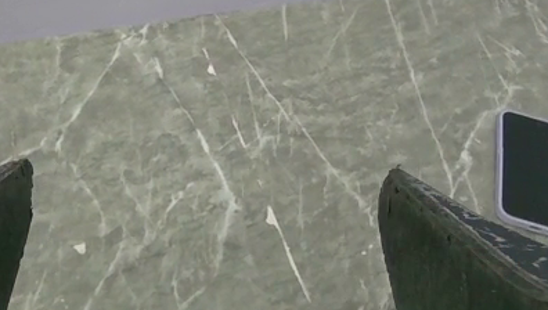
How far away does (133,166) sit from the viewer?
22.93 inches

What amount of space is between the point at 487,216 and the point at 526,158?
0.090 m

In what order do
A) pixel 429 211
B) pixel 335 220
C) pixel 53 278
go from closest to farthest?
pixel 429 211 → pixel 53 278 → pixel 335 220

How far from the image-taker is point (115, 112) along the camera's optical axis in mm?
615

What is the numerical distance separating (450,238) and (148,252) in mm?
457

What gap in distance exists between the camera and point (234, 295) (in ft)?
1.729

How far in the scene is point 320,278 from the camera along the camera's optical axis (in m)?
0.552

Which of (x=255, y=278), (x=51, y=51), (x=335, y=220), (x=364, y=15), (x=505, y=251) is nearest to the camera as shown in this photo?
(x=505, y=251)

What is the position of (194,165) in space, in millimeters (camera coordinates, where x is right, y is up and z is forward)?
(-80, -10, 595)

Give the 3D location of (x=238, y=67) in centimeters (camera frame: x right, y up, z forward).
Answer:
(-4.1, 10.1, 68.2)

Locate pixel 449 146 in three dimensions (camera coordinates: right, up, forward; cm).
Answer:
(19.0, 1.1, 67.0)

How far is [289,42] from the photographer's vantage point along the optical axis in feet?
2.365

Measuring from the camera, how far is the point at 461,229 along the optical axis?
105 mm

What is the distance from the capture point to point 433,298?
114mm

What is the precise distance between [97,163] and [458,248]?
0.516m

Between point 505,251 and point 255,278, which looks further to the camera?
point 255,278

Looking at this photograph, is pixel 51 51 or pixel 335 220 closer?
pixel 335 220

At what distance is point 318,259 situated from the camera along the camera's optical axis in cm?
56.2

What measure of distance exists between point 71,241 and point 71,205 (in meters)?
0.037

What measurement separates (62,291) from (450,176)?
0.401 m

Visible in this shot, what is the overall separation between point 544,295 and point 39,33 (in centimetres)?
67.0

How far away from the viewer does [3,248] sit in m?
0.128

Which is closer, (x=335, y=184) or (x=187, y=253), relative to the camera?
(x=187, y=253)
